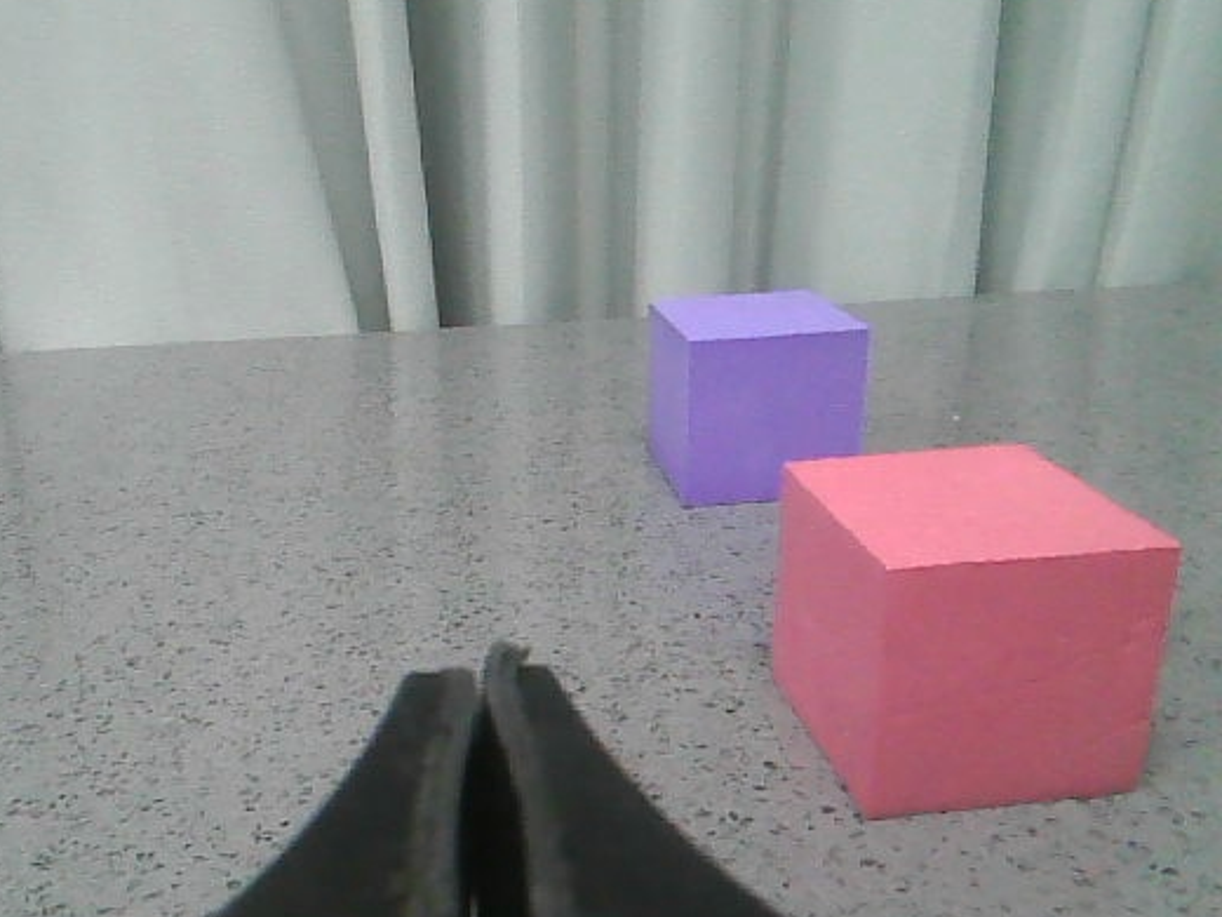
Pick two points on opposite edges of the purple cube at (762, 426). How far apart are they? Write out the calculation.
True size ≈ 7.6 cm
Endpoints: (755, 294), (766, 499)
Apparent size = √((766 − 755)² + (499 − 294)²) = 205 px
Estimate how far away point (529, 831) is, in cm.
8.5
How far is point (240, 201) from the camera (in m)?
0.618
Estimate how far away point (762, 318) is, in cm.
39.8
